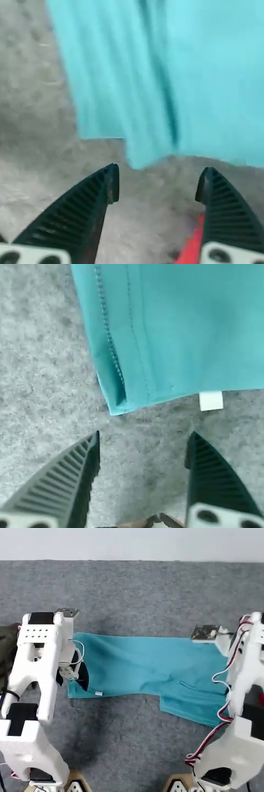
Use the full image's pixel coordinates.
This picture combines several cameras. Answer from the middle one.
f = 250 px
- closer to camera (the spot at pixel (235, 439) vs the spot at pixel (220, 475)): the spot at pixel (220, 475)
- viewer distance to the spot at pixel (43, 305): 114 mm
- Euclidean distance the spot at pixel (43, 305) to the spot at pixel (100, 362): 38 mm
- direct distance the spot at pixel (35, 498)–the spot at pixel (235, 439): 148 mm
- the spot at pixel (96, 412) camera distance: 161 mm
- the spot at pixel (35, 498) depth: 83 mm
- the spot at pixel (96, 412) ↔ the spot at pixel (83, 420) distance: 11 mm
